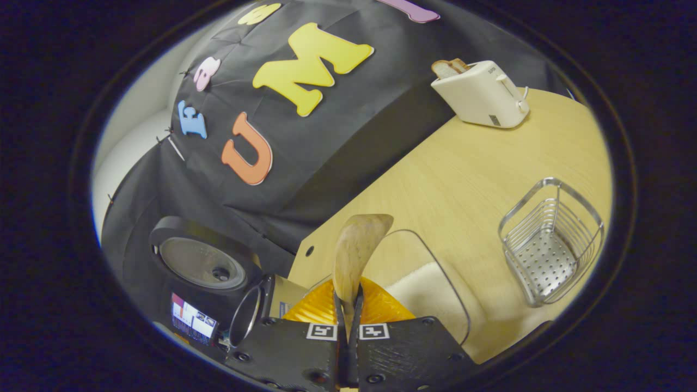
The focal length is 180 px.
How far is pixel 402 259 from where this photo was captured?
31.1 centimetres

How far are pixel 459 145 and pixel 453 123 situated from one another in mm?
150

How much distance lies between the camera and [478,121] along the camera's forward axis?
0.277 metres

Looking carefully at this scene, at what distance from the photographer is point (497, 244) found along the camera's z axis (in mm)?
178

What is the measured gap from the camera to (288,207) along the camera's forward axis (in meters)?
0.802

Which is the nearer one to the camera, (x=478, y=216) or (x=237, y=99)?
(x=478, y=216)

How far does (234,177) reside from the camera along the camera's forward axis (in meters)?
0.739

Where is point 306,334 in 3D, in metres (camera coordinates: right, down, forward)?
(-0.019, 0.064, 0.062)

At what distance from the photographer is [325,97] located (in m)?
0.431

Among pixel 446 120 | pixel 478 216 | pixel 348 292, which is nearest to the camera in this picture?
pixel 348 292

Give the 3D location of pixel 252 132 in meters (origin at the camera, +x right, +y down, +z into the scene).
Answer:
(-0.364, -0.352, 0.558)

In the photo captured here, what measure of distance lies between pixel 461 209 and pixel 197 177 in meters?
1.255

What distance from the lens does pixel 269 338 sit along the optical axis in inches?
2.15

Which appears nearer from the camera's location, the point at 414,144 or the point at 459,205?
the point at 459,205

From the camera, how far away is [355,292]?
0.344 ft

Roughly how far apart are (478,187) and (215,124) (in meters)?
0.968

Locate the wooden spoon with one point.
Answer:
(354, 250)

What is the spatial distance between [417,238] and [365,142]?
14.86 inches
